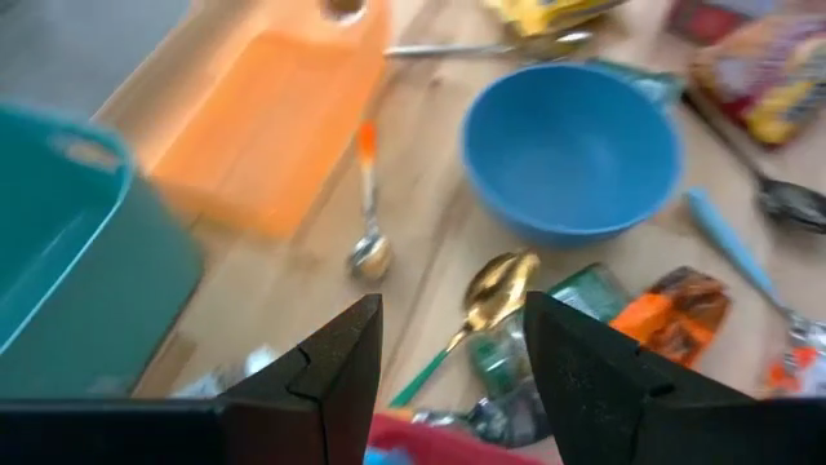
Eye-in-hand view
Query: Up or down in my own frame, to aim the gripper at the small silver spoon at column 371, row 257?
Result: It's down in the gripper's frame.
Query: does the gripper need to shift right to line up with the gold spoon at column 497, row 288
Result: yes
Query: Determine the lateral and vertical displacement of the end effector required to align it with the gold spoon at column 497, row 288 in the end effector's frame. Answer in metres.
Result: Move the gripper 0.045 metres right and 0.078 metres down.
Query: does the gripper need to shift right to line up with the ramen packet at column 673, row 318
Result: yes
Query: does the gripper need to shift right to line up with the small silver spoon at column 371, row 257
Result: no
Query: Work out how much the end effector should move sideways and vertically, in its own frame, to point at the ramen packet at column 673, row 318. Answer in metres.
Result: You'd move 0.153 metres right and 0.084 metres down.
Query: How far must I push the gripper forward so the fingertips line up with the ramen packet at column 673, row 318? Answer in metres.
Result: 0.135 metres forward.
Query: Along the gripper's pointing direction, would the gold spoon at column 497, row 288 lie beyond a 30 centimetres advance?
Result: no
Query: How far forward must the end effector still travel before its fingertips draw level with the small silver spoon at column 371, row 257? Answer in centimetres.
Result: About 19.9 centimetres along the axis.
